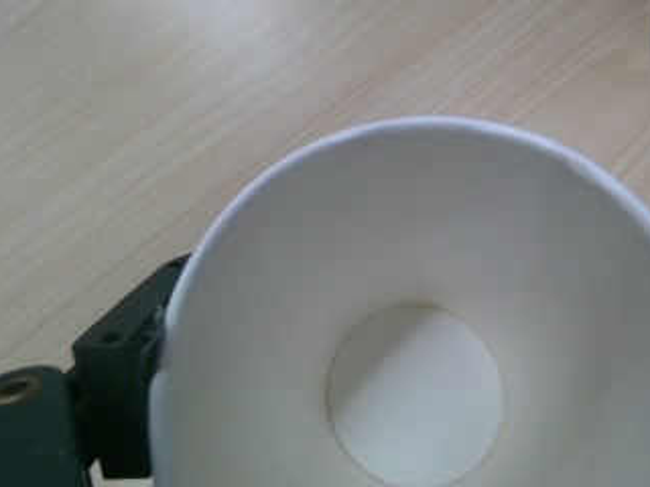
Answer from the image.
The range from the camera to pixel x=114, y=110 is 0.210 m.
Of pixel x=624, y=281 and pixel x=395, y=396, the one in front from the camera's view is pixel x=624, y=281.
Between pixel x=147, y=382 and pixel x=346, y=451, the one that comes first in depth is pixel x=147, y=382.
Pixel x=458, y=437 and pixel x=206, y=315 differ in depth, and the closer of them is pixel x=206, y=315.
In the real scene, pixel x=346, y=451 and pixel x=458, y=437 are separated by 0.029 m, point to point.
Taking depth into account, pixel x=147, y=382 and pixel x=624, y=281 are 0.073 m apart.
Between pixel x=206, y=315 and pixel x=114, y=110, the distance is 0.172 m.
